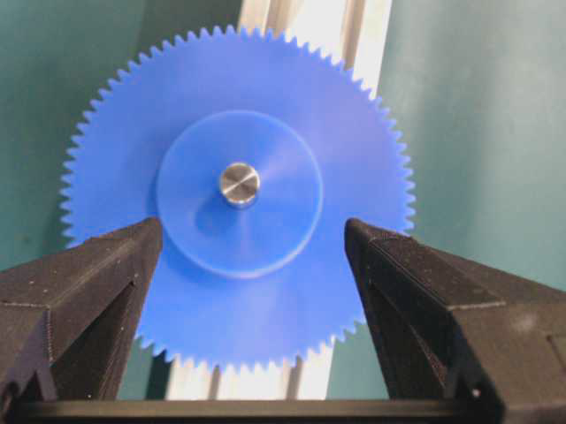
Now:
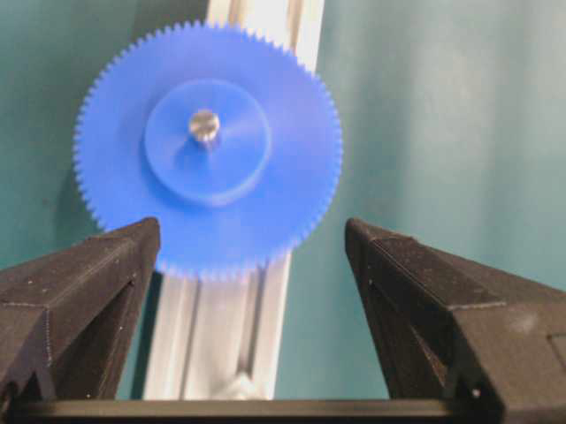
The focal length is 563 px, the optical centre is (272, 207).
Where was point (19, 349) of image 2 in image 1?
on the gripper
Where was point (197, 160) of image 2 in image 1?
[226, 223]
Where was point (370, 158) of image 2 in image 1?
[436, 201]
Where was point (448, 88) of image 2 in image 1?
[537, 115]
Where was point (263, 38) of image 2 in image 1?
[319, 54]
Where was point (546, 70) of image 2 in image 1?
out of view
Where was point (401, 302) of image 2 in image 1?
on the gripper
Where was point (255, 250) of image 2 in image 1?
[296, 340]
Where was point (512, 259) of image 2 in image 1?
out of view
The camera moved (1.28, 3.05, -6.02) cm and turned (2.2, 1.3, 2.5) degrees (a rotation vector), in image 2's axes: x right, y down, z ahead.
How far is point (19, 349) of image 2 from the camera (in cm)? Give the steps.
Match in image 1: it moves with the camera, so can't triangulate
Estimated depth ≈ 8.6 cm
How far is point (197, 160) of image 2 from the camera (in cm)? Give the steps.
Match in image 1: (226, 223)
Lens distortion: small
Without the rotation = (226, 223) rotated by (-2.2, -1.3, -2.5) degrees = (214, 247)
Disparity in y = 247 - 160 = 87 px
Pixels from centre = 247 - 207 = 40 px
Depth = (focal length · move down - pixels from centre · move ahead) / disparity = (563 · 3.05 - 40 · (-6.02)) / 87 = (1717.15 - (-240.8)) / 87 = 1957.95 / 87 = 22.5 cm
